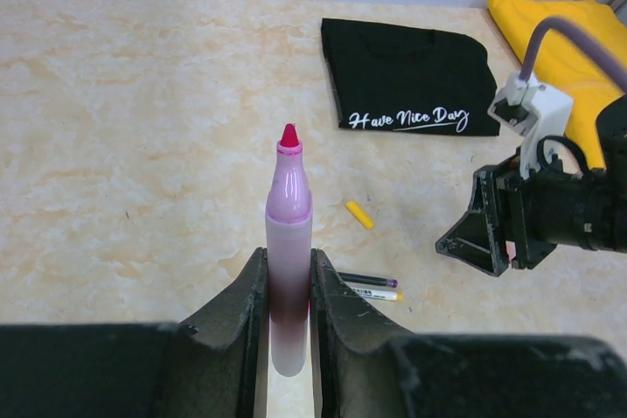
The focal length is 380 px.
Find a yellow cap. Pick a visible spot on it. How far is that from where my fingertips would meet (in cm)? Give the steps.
Where the fingertips would meet: pixel (291, 259), depth ≈ 14.9 cm
Yellow cap: pixel (353, 207), depth ≈ 46.5 cm
Ahead = object depth − fingertip depth = 46.5 − 14.9 = 31.6 cm
Right of the fingertips ≈ 7.7 cm
Down from the fingertips ≈ -2.2 cm
Straight-line distance = √(ahead² + right² + down²) = √(31.6² + 7.7² + (-2.2)²) = 32.6 cm
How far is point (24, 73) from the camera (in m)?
0.483
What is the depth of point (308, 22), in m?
0.622
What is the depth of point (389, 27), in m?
0.617
